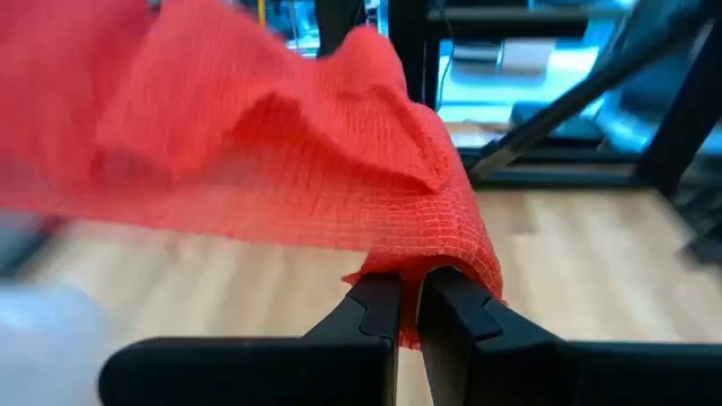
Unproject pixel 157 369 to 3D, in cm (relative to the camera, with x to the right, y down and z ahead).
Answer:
(-2.0, 1.6, 3.6)

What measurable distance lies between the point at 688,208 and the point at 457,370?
0.52 metres

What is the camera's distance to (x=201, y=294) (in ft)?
1.24

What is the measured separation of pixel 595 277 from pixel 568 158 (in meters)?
0.19

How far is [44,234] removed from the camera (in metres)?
0.45

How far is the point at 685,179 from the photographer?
1.426 ft

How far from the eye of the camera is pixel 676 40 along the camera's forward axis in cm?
34.4

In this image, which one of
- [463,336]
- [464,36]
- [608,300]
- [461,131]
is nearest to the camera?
[463,336]

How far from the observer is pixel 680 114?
1.252 ft

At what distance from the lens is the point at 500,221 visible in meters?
0.43

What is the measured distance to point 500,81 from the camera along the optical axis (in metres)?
2.54

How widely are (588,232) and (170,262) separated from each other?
0.47 meters

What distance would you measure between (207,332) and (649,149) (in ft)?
1.71

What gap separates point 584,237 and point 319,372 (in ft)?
1.45

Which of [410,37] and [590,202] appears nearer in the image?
[590,202]

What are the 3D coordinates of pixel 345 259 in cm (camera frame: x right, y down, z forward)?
(-2.0, 5.9, 40.1)

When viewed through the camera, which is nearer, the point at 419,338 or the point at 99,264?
the point at 419,338

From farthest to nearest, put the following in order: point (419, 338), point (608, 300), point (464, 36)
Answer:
point (464, 36), point (608, 300), point (419, 338)

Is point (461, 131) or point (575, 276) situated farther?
point (461, 131)

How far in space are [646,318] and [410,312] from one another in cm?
33.7

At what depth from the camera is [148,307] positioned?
0.37 meters

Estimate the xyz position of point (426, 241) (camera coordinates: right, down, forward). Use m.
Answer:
(0.015, 0.009, 0.090)

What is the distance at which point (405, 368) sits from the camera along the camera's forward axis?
0.997 feet
